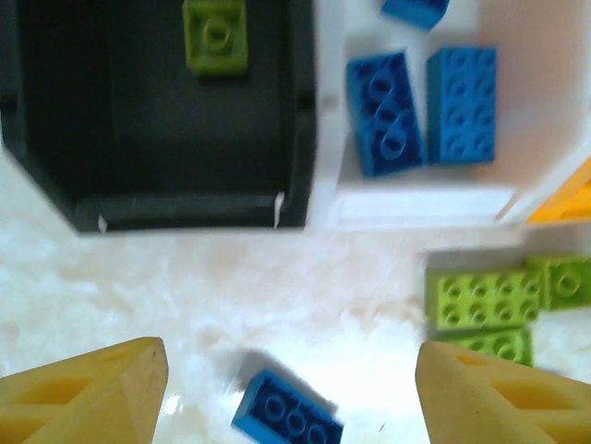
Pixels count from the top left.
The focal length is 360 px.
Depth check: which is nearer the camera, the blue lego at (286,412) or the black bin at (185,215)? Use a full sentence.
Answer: In the depth comparison of the blue lego at (286,412) and the black bin at (185,215), the closer one is the black bin.
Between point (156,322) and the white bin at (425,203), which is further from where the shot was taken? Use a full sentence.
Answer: Between the white bin at (425,203) and point (156,322), the one lying at greater depth is point (156,322).
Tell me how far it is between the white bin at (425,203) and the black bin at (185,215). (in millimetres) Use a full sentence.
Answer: A straight line from the white bin at (425,203) to the black bin at (185,215) would be 122 millimetres long.
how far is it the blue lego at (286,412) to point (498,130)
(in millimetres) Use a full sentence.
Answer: Measured point to point, the blue lego at (286,412) and point (498,130) are 205 millimetres apart.
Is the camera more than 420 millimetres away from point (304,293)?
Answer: no
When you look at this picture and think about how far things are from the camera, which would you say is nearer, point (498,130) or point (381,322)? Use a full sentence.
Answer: When point (498,130) and point (381,322) are compared by distance to the camera, the closer is point (498,130).
